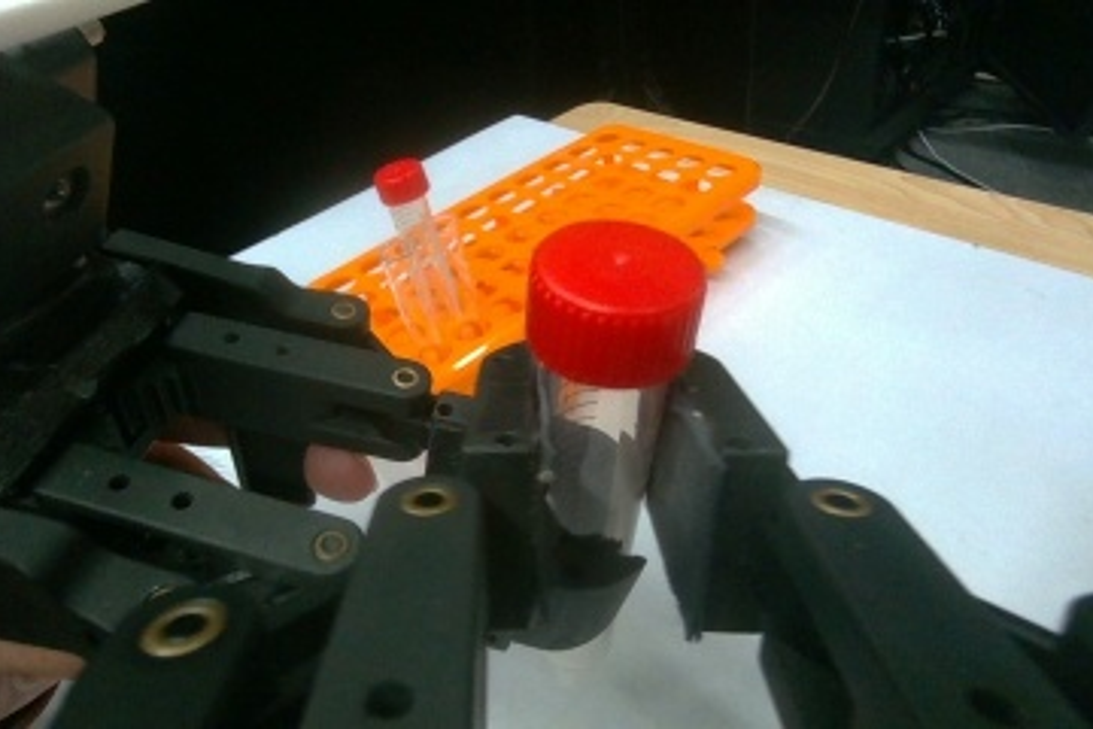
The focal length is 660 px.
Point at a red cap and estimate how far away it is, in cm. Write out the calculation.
Position in the image: (617, 274)
Opposite edges: (530, 292), (698, 316)
Size in pixels = √((698 − 530)² + (316 − 292)²) = 170 px
Actual size ≈ 1.9 cm
Distance = focal length × actual size ÷ size in pixels = 660 × 1.9 ÷ 170 = 7.4 cm
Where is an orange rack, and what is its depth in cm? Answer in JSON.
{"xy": [636, 174], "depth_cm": 38.4}
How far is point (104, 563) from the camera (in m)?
0.090
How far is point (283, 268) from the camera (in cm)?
46.8
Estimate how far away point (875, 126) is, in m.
1.528
